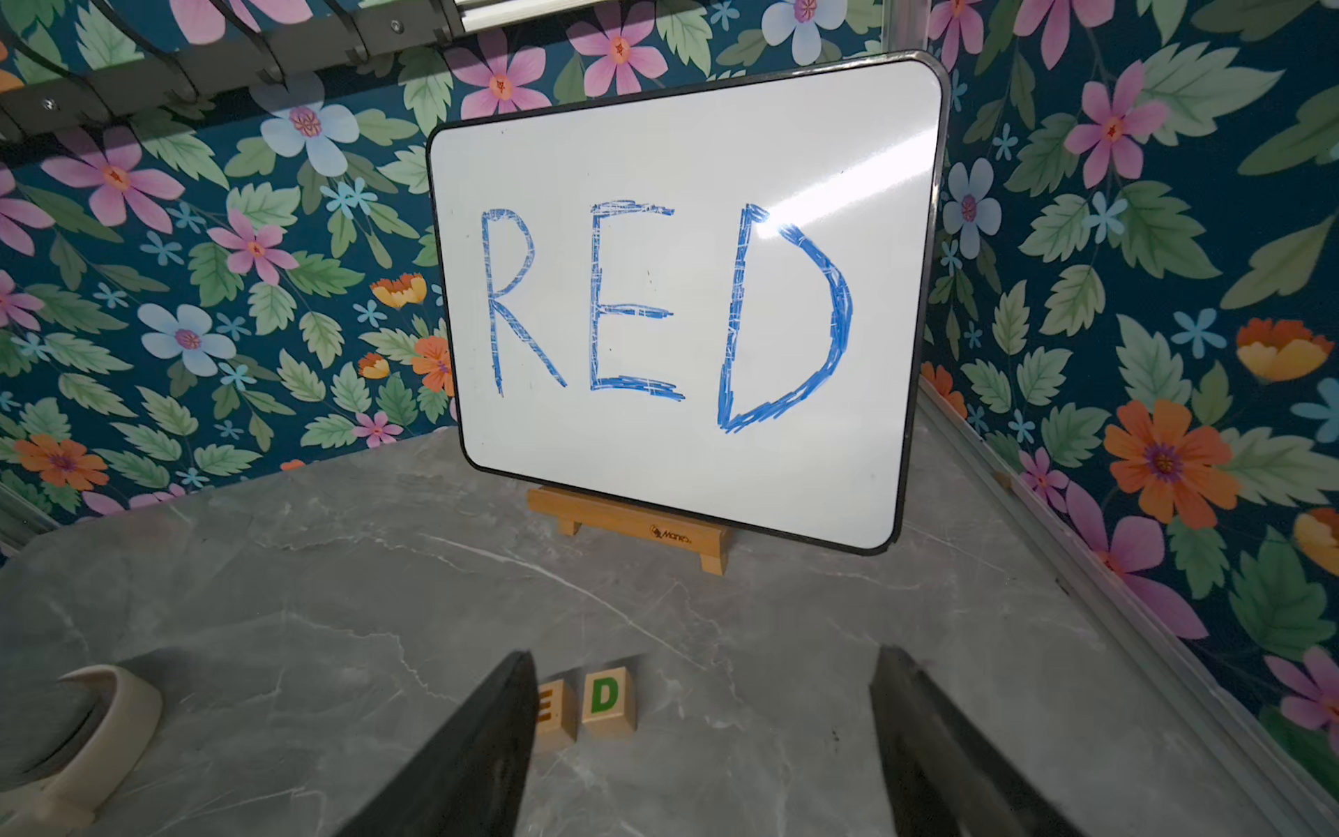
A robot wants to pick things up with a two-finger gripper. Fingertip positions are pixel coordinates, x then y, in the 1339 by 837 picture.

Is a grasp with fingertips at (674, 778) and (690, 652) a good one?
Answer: No

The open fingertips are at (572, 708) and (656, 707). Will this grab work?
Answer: No

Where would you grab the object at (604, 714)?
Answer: [[610, 762], [614, 661]]

